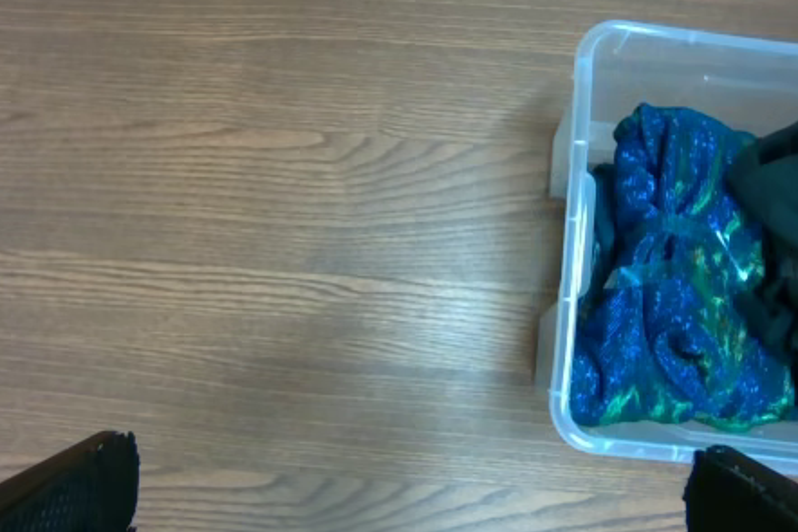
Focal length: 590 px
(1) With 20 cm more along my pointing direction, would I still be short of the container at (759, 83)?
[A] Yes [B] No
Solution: [A] Yes
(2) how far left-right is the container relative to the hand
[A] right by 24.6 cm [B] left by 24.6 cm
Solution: [A] right by 24.6 cm
